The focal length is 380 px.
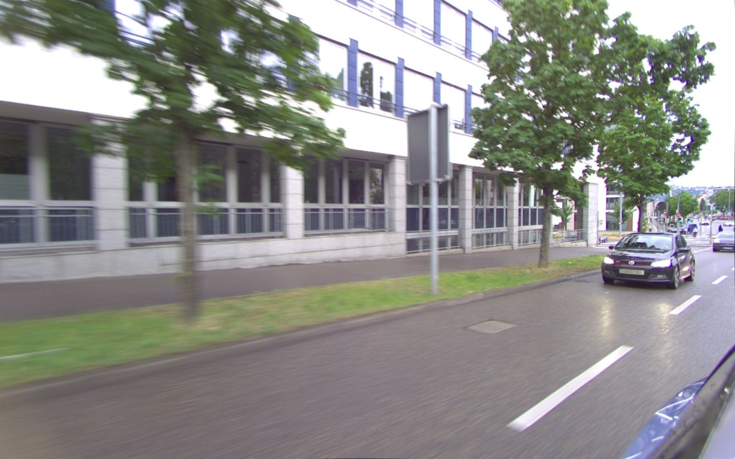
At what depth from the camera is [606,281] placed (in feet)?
34.9

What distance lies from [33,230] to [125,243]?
2631mm

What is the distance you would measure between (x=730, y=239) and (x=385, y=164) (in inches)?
1067

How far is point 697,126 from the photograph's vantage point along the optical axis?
62.1 feet

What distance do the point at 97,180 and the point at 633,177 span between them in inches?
983

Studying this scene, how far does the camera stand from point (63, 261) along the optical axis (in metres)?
8.38

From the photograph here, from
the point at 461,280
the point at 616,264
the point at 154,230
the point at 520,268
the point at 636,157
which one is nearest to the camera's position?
the point at 461,280

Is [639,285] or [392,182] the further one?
[392,182]

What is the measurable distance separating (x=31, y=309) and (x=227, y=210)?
712 centimetres

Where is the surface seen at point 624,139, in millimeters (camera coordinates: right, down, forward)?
(13766, -4344, 19955)

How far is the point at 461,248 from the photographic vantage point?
18676 millimetres

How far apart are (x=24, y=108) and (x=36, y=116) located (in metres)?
0.80

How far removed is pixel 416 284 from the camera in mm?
9149

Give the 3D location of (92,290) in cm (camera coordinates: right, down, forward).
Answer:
(-525, 123, 739)

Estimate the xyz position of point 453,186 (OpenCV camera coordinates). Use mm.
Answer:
(5751, -2331, 23981)

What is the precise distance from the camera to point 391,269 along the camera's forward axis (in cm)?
1158

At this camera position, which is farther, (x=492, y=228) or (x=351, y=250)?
(x=492, y=228)

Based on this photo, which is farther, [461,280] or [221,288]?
[461,280]

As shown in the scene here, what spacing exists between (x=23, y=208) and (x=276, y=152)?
5812 mm

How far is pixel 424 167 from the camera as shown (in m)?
8.66

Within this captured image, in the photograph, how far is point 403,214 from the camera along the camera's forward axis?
18.7m

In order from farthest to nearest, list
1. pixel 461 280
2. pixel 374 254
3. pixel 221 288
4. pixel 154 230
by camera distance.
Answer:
pixel 374 254, pixel 154 230, pixel 461 280, pixel 221 288

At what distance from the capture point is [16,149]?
12.1 meters
